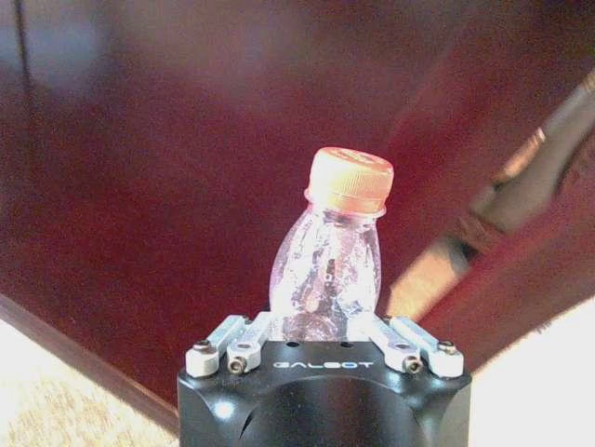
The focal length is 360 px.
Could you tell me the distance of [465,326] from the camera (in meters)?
0.32

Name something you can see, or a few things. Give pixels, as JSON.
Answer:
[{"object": "crumpled clear bottle", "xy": [327, 270]}]
